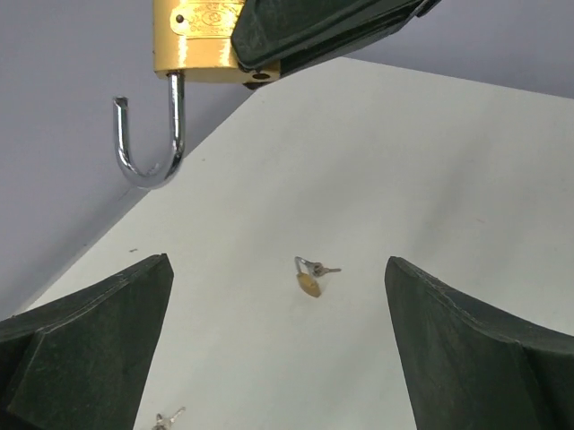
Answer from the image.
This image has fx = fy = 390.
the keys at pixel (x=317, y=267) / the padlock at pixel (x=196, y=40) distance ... 394mm
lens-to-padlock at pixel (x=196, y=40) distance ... 144mm
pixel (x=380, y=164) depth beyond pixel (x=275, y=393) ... 186mm
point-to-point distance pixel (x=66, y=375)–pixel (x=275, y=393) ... 374mm
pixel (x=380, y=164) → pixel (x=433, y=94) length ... 197mm
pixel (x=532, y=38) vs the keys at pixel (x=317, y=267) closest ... the keys at pixel (x=317, y=267)
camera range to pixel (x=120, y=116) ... 170mm
